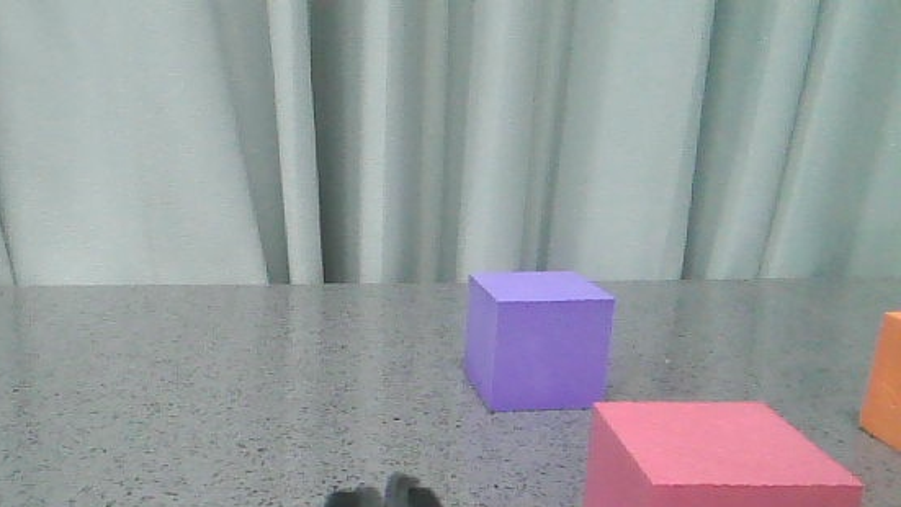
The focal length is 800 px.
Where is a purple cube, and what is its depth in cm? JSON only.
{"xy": [538, 326], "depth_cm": 39.9}
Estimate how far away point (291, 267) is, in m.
0.657
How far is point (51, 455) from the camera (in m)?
0.362
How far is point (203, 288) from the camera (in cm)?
63.9
